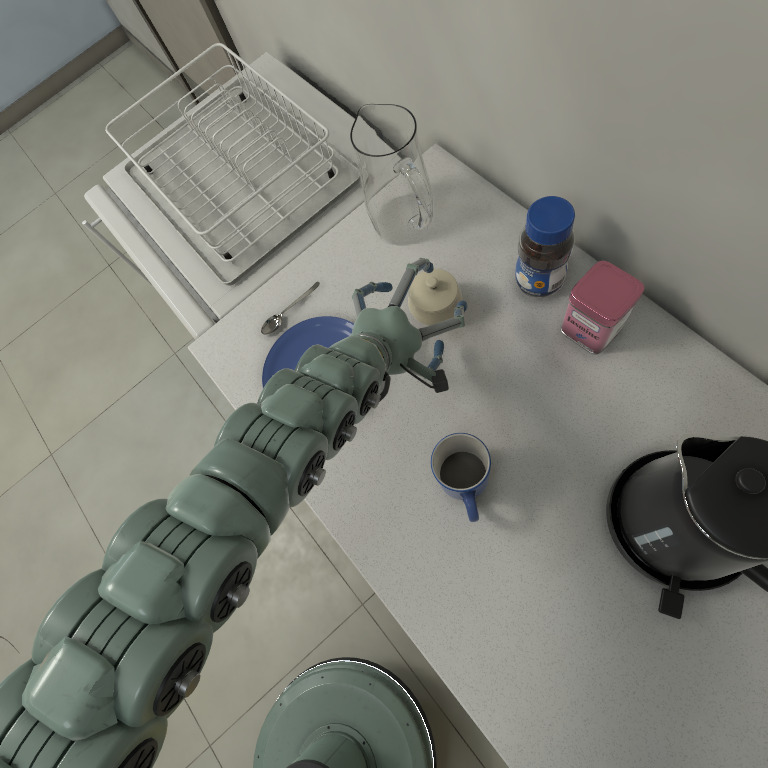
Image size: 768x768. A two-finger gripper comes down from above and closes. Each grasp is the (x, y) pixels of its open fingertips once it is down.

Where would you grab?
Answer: [[518, 229], [578, 235]]

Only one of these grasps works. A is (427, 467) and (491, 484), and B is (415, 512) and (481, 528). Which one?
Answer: A

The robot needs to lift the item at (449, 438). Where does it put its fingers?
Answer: [[427, 466], [491, 485]]

